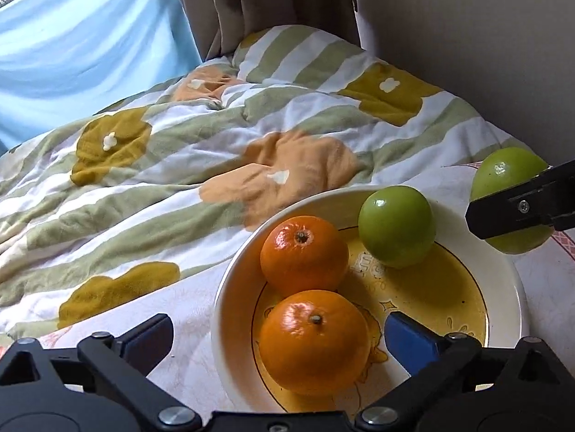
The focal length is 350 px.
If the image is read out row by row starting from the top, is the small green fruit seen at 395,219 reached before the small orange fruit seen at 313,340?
yes
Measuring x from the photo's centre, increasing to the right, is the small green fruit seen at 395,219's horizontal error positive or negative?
positive
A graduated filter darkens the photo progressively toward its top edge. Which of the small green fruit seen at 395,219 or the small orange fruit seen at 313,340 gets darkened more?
the small green fruit
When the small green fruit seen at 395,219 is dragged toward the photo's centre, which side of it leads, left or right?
left
